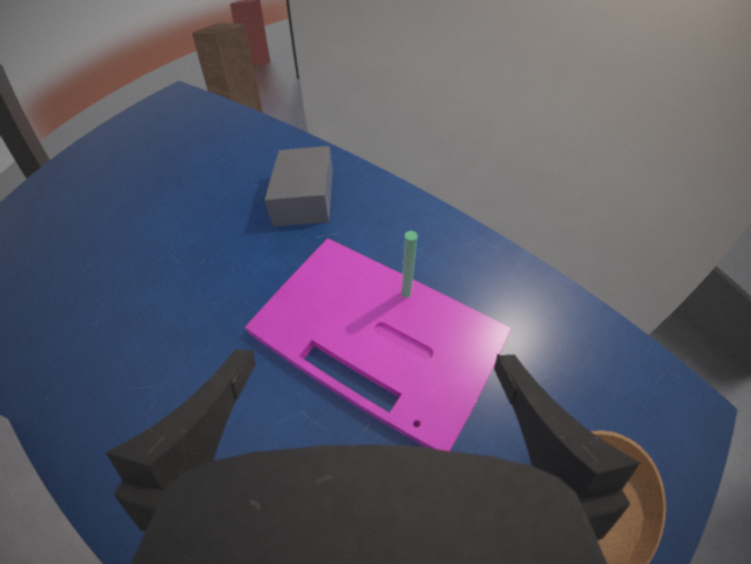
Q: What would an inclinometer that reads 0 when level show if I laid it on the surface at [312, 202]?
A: 89°
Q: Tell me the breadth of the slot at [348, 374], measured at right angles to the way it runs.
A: 0.016 m
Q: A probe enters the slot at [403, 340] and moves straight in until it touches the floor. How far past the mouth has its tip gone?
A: 0.004 m
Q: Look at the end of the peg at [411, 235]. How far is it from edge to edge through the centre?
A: 0.008 m
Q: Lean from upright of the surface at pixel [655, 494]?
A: 6°
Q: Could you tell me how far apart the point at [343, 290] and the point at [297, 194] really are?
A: 0.102 m
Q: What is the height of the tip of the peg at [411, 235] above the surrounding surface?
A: 0.064 m
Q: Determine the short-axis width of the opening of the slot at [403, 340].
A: 0.010 m
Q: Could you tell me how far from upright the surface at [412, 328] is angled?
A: 89°
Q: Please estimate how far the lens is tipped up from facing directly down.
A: 36°
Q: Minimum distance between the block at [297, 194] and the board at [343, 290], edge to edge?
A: 0.030 m
